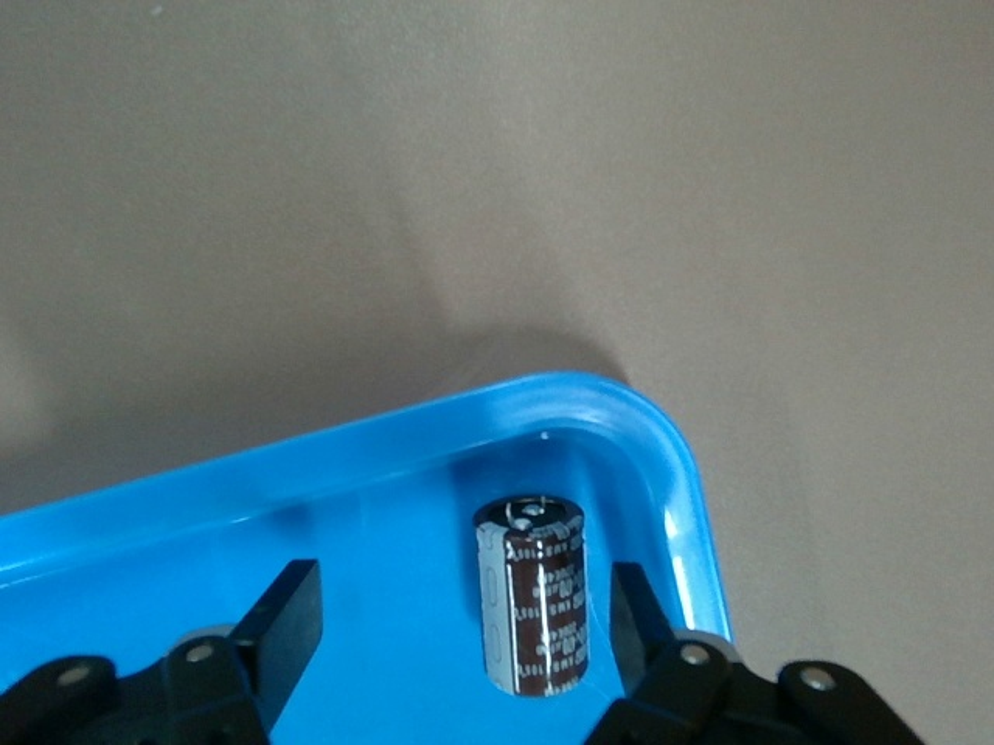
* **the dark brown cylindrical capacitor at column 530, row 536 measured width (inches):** 1.1
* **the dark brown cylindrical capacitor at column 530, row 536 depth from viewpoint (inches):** 5.8
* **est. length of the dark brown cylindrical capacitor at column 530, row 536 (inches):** 2.0
